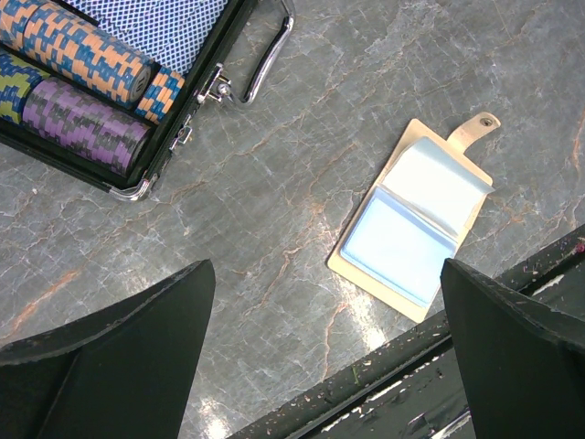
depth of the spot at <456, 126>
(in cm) Approximately 36.8 cm
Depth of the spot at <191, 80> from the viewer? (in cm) Approximately 28.3 cm
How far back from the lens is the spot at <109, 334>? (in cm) Approximately 8.4 cm
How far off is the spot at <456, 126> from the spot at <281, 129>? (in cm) Approximately 17.0 cm
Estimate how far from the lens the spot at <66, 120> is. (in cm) Approximately 26.1 cm
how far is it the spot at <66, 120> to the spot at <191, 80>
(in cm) Approximately 8.2 cm
